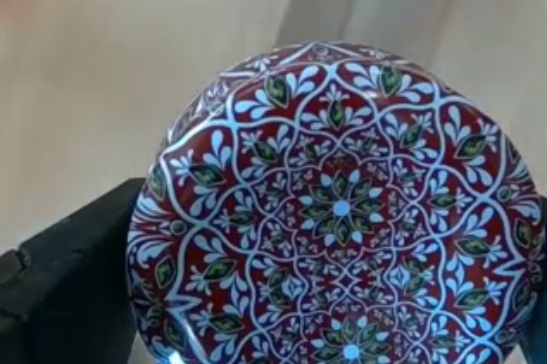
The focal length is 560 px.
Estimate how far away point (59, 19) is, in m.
0.207
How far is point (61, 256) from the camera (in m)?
0.075
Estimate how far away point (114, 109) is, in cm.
20.8
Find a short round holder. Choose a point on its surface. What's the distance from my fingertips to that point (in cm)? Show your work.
Where the fingertips would meet: at (320, 219), depth ≈ 11.0 cm
Short round holder: at (339, 228), depth ≈ 8.1 cm
Forward = object depth - fingertip depth = 8.1 - 11.0 = -2.9 cm
Right of the fingertips ≈ 0.0 cm
Down from the fingertips ≈ -0.4 cm
Total distance = sqrt(forward^2 + right^2 + down^2) = sqrt((-2.9)^2 + 0.0^2 + (-0.4)^2) = 2.9 cm
